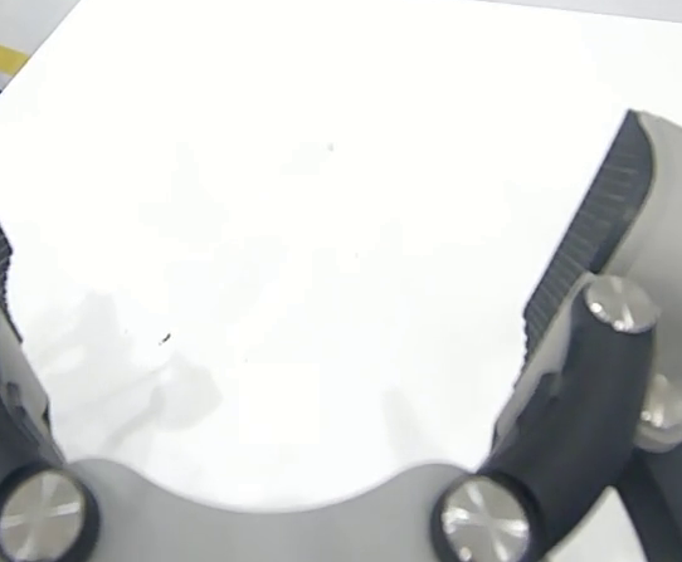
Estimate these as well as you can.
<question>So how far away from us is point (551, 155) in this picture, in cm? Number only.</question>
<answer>45.3</answer>
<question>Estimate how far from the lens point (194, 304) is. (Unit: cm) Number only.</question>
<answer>50.5</answer>
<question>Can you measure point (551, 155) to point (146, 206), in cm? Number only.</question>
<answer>35.5</answer>
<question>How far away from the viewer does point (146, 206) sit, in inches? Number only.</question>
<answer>22.3</answer>
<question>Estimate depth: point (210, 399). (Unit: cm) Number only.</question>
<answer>46.9</answer>
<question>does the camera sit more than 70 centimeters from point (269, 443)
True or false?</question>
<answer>false</answer>
